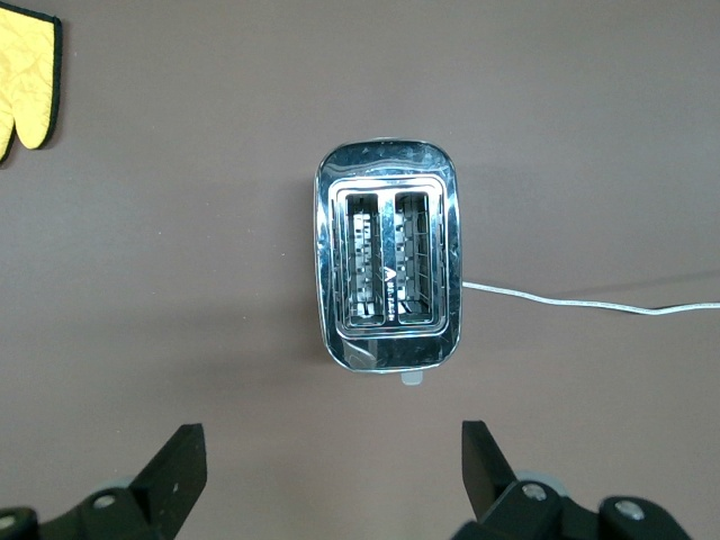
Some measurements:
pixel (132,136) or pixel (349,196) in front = pixel (349,196)
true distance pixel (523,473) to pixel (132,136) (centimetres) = 77.2
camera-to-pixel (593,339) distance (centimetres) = 65.5
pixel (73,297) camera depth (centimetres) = 63.3
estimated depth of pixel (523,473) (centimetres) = 67.1
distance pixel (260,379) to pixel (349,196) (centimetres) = 33.9
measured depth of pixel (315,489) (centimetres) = 66.8
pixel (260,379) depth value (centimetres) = 65.2
